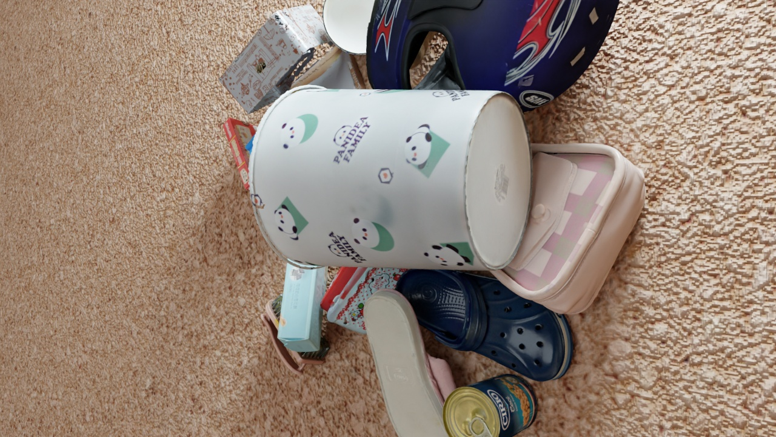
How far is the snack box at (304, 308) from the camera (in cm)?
88.3
